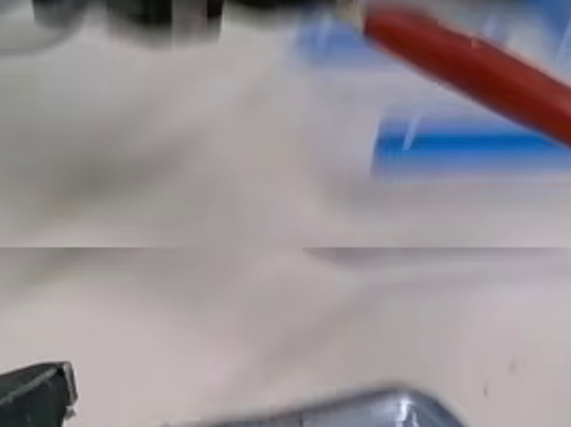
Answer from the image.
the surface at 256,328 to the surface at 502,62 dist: 162 mm
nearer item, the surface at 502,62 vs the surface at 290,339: The surface at 502,62
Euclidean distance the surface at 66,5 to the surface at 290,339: 172 mm
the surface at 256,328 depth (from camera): 392 mm
